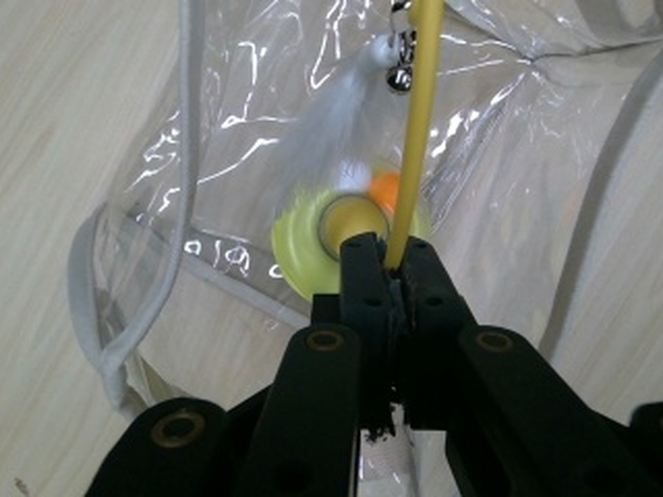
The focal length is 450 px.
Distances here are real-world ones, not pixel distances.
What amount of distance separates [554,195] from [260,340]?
9.06 inches

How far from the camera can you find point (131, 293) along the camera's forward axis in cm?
31.6

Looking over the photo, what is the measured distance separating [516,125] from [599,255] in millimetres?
110

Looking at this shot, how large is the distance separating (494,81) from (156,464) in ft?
1.03

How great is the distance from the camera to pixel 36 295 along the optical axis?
319 millimetres

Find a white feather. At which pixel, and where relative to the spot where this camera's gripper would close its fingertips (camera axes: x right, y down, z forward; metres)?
(340, 102), offset (-0.006, -0.106, 0.190)

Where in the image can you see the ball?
[384, 189]

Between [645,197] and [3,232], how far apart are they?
452 mm

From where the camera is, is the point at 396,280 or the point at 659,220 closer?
the point at 396,280

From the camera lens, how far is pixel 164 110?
310mm

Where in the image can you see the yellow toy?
(305, 249)

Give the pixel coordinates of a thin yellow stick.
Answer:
(413, 133)

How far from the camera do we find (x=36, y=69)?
1.020ft

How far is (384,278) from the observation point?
102 millimetres

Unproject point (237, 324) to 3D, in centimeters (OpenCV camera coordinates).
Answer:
(-6.6, 5.3, 31.7)

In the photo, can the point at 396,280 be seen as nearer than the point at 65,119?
Yes

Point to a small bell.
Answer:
[400, 73]

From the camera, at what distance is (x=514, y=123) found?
305 mm

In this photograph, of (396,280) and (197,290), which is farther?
(197,290)

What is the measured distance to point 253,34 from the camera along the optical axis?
30.6cm

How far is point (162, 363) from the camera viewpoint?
320 mm

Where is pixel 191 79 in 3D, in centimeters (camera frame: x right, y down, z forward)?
(-9.5, -11.5, 30.9)
